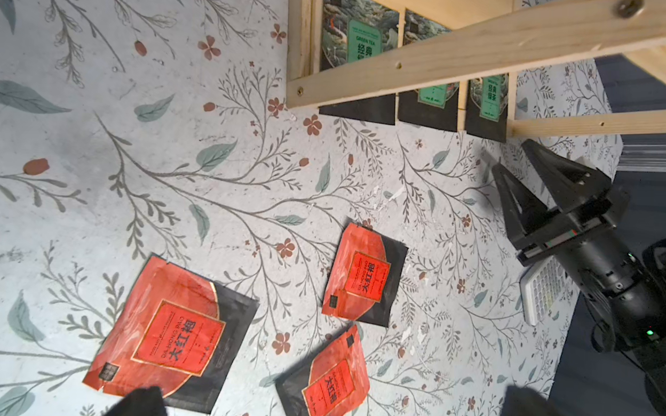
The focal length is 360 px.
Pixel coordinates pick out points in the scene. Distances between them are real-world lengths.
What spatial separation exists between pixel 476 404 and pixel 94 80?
54.5cm

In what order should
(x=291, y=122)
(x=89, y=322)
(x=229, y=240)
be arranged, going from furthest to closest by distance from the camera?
(x=291, y=122)
(x=229, y=240)
(x=89, y=322)

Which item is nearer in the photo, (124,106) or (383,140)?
(124,106)

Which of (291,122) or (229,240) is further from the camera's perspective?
(291,122)

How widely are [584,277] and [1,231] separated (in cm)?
45.7

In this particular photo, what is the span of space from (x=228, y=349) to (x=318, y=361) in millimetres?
87

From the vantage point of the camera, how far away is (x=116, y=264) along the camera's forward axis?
21.8cm

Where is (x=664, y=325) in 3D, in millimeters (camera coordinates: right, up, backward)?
(306, -101, -336)

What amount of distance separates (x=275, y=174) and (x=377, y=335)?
0.191 metres

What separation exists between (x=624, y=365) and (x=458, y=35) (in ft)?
2.460

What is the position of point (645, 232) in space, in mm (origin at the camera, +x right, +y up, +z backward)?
(612, -44, -709)

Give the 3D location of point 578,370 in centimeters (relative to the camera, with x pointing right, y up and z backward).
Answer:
(46.0, -28.6, -68.3)

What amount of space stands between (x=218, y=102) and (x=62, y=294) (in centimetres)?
14.3

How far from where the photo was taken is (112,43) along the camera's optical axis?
0.205m

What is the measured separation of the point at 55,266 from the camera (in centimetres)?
19.9

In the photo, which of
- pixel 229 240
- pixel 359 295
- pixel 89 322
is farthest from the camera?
pixel 359 295

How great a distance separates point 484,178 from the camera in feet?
1.486

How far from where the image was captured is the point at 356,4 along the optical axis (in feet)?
0.903

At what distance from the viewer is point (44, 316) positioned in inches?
7.83

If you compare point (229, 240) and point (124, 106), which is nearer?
point (124, 106)

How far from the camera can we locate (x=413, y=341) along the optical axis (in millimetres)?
400

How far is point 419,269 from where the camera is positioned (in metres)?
0.394

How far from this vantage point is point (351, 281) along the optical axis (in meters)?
0.330
